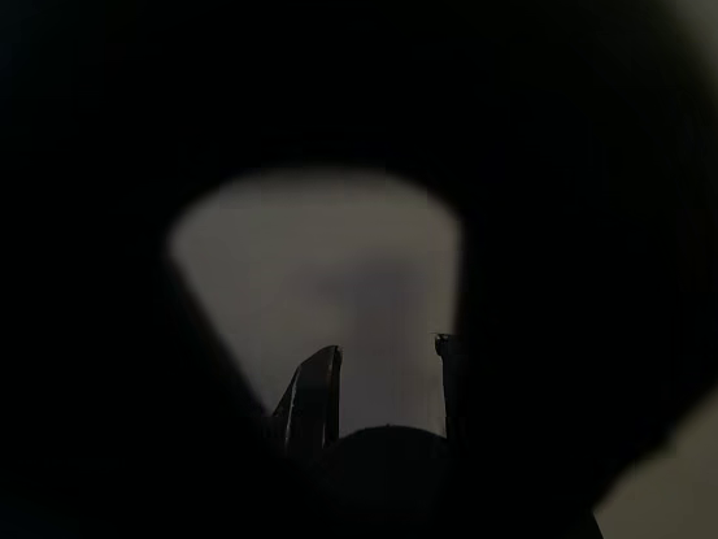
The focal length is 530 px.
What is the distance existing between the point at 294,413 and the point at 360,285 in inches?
11.16

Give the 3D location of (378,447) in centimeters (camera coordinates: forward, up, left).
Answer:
(7.9, -2.7, -0.3)

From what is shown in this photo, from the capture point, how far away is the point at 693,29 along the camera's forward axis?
217 millimetres

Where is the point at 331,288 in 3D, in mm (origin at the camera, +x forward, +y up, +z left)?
(388, -14, 21)

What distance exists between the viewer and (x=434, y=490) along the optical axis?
69 mm

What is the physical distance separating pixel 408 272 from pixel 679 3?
202 millimetres

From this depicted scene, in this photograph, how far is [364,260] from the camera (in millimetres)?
364

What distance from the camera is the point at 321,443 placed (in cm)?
9.5

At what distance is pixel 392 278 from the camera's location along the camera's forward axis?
0.363 m

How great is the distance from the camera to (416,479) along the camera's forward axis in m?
0.072

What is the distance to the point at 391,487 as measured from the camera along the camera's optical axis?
0.071 meters

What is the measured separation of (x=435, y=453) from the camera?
0.076m

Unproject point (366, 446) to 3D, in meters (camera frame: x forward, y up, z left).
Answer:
(0.080, -0.027, -0.001)

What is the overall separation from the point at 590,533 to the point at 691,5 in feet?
0.729

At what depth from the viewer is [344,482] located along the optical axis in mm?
73
